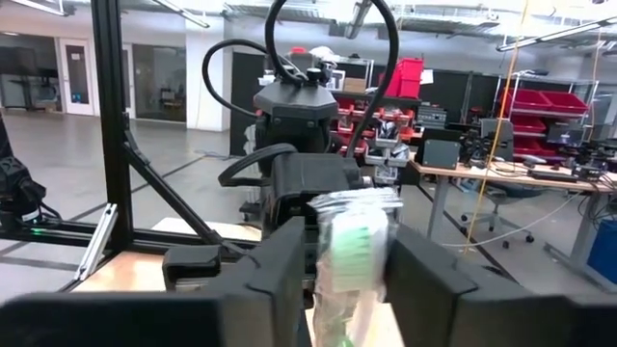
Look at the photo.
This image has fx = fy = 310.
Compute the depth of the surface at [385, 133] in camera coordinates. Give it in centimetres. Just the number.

217.6

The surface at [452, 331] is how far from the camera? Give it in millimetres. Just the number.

60

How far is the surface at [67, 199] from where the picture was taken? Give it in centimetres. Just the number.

285.8

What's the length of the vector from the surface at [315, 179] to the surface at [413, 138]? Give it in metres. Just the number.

2.269

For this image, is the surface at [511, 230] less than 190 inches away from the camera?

Yes

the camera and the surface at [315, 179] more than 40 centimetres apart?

No

